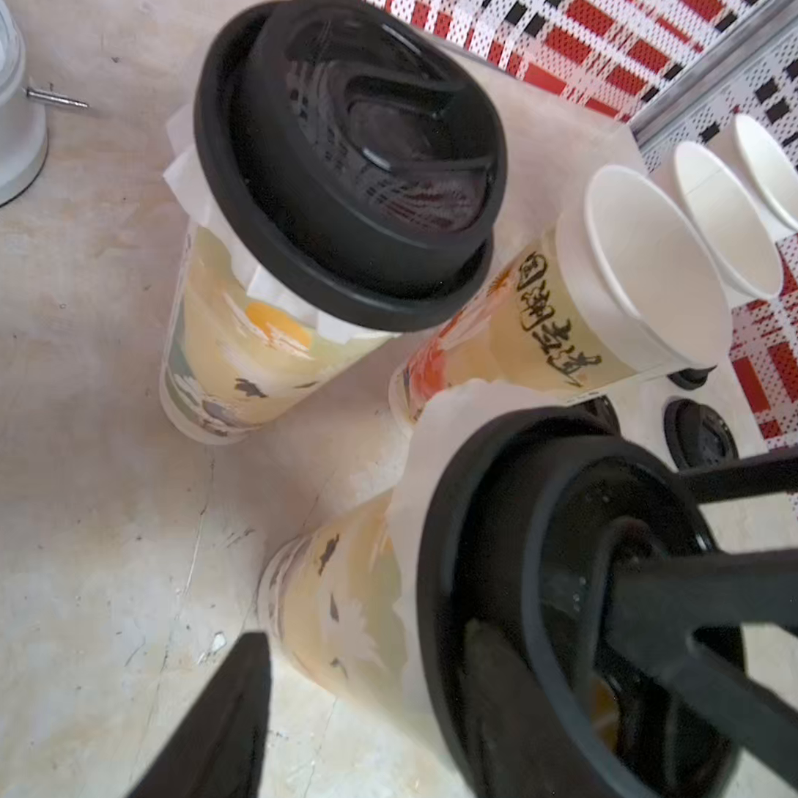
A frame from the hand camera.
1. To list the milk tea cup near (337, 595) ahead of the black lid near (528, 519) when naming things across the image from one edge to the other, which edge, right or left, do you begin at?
left
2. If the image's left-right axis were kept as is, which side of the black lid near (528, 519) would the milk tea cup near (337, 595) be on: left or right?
left
